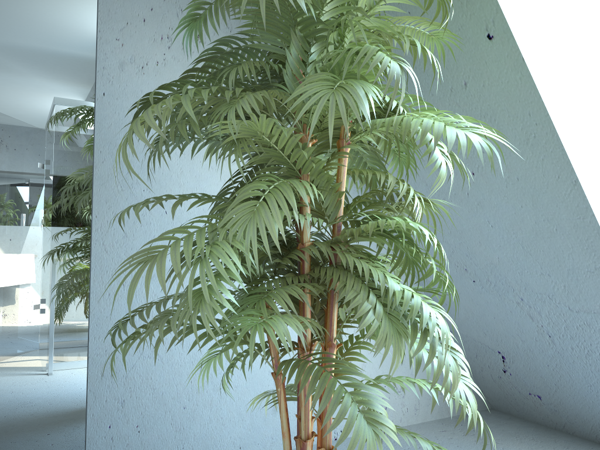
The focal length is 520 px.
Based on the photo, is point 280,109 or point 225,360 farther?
point 225,360

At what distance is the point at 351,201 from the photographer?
2642 mm

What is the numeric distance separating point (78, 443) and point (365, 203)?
1481 millimetres

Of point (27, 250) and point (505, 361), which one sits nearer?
point (27, 250)

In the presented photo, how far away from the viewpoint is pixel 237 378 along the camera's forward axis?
2.30 meters

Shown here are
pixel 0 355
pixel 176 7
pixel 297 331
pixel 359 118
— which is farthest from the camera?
pixel 176 7

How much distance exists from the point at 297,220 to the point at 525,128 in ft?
3.62

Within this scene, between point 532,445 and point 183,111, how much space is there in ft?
7.66

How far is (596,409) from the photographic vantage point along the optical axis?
7.78 feet

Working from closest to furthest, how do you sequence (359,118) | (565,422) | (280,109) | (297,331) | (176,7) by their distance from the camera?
1. (359,118)
2. (297,331)
3. (280,109)
4. (176,7)
5. (565,422)

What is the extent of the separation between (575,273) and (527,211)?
305 mm

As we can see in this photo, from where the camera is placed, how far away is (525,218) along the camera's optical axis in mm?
2008

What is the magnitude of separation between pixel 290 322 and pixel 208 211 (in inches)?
53.2

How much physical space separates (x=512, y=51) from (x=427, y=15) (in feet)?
1.08

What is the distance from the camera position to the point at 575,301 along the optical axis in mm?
2076

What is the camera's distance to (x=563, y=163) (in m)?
1.74

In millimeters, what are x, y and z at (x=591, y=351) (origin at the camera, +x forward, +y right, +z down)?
(2178, 1222, 532)

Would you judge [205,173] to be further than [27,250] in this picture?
Yes

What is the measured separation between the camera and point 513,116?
1.78m

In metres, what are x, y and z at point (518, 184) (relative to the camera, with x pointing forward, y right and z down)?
(1.94, 0.81, -0.15)

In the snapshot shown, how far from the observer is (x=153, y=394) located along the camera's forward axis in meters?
2.12

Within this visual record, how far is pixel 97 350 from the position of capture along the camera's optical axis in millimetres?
2023

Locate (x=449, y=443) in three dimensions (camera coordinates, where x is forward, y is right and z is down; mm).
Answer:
(2506, 719, 1053)
